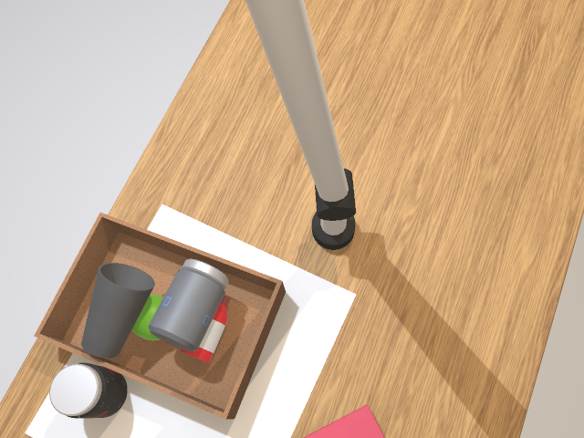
(1) Which has the larger depth value, the jar near (88, 391) or the point at (409, 256)?
A) the jar near (88, 391)
B) the point at (409, 256)
Solution: B
(2) Is it the case that the point at (565, 324) lies farther from the camera than the point at (100, 399)?
A) No
B) Yes
Solution: B
(3) Guess how far the cup near (115, 307) is from the lens.
A) 72.3 centimeters
B) 19.6 centimeters
C) 37.7 centimeters
Solution: A
